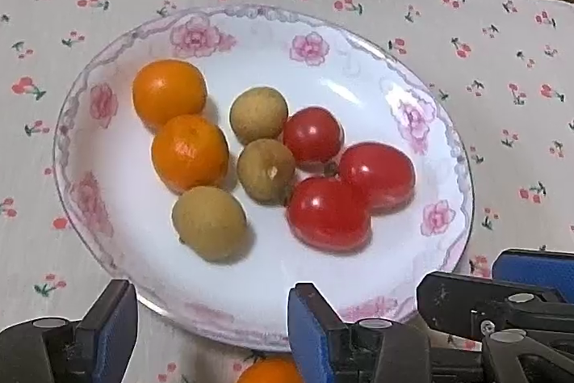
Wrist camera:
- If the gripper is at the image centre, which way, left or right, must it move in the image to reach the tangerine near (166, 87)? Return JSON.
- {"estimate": "left"}
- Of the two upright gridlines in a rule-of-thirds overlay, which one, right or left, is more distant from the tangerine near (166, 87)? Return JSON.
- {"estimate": "right"}
